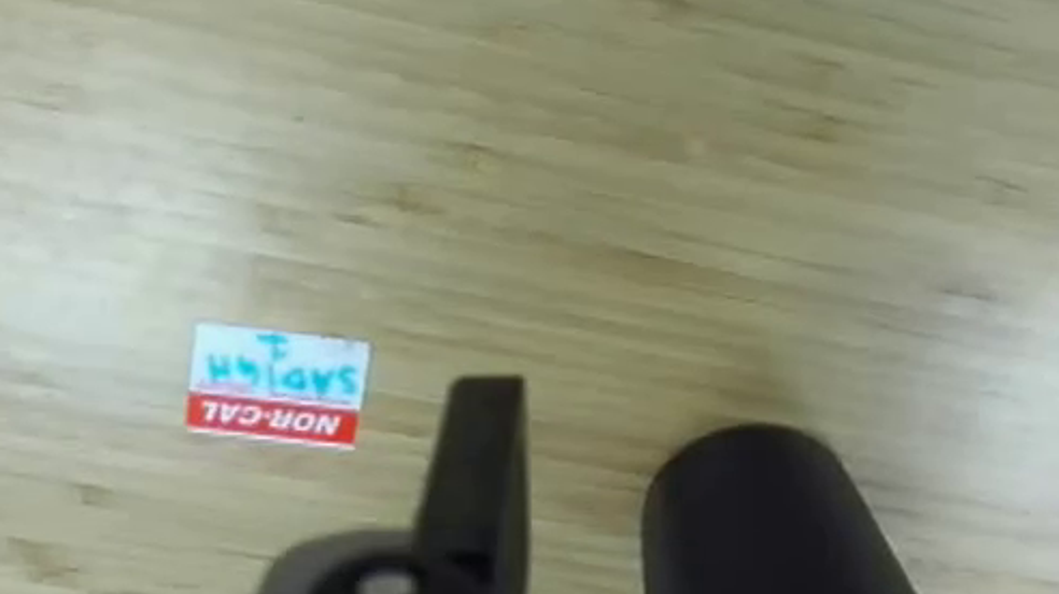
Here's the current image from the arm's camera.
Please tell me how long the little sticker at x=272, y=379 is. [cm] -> I'd put the little sticker at x=272, y=379 at 5.1 cm.
